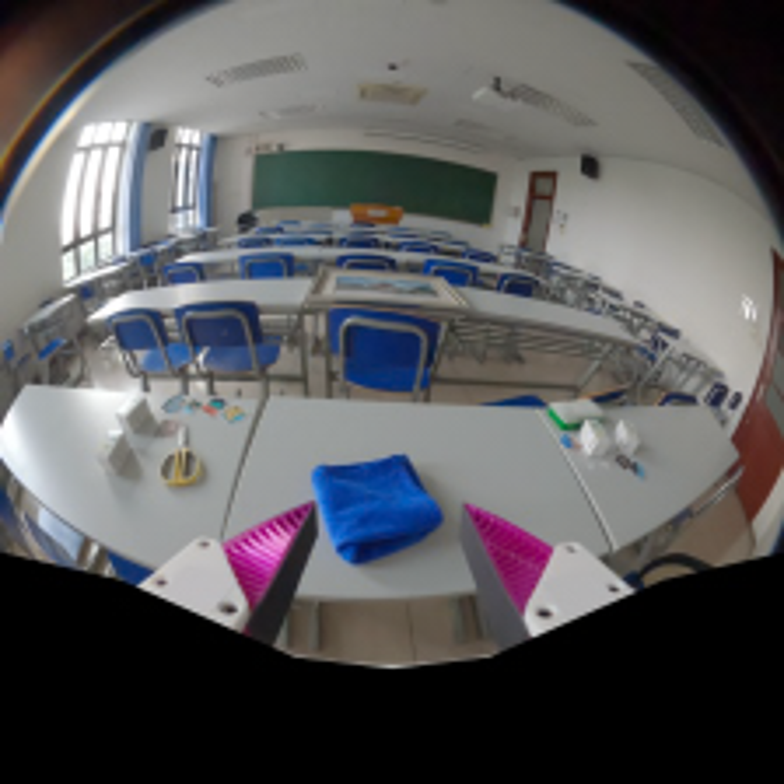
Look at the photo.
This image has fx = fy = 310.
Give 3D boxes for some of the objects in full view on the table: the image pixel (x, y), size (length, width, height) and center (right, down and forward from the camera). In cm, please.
- blue folded towel: [369, 512], [14.7, 14.0, 4.7], [-2.6, 15.6, 39.8] cm

